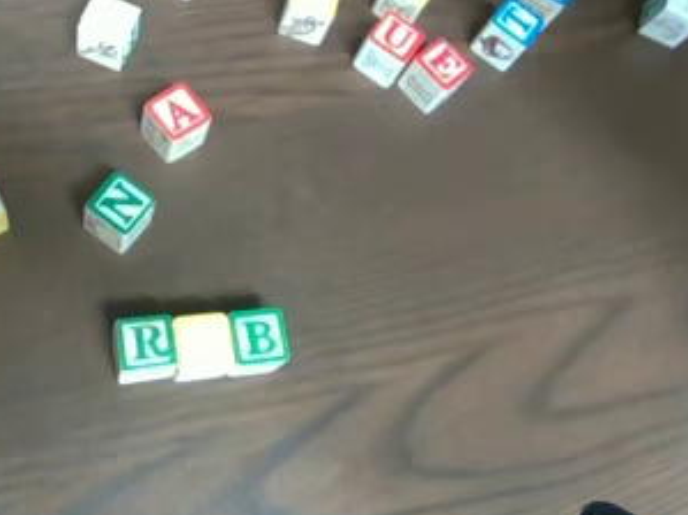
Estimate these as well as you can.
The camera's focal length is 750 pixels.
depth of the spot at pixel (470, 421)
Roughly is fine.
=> 46 centimetres
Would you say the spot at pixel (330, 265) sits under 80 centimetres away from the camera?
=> yes
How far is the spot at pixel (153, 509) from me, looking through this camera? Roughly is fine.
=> 38 centimetres
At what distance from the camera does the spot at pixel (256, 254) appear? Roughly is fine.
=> 45 centimetres
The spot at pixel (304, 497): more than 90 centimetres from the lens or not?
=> no
